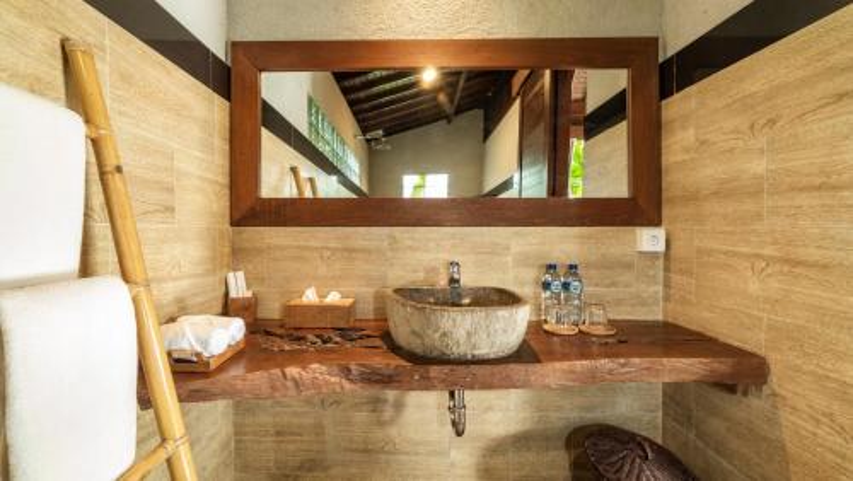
**For a 0.03 m opening, is the water bottle located at (572, 295) narrow enough?**
Nope

**which of the wooden mirror frame located at (446, 58) and the live edge wood slab located at (507, 372) does the camera see from farther away**
wooden mirror frame

**Which has the larger depth value, the wooden box located at (319, 312) or the wooden tray located at (202, 360)?**
wooden box

**What is the real-world size of the water bottle located at (572, 295) at its longest? [m]**
0.21

